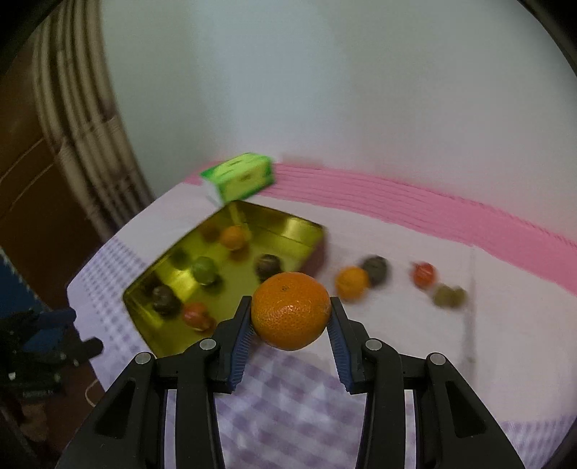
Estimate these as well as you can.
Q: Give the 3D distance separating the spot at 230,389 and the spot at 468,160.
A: 0.489 m.
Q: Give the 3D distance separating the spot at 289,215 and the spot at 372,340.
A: 0.242 m.
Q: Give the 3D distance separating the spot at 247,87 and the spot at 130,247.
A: 0.460 m.
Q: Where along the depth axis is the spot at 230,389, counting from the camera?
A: 0.064 m.
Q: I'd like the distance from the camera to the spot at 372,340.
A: 0.076 m.
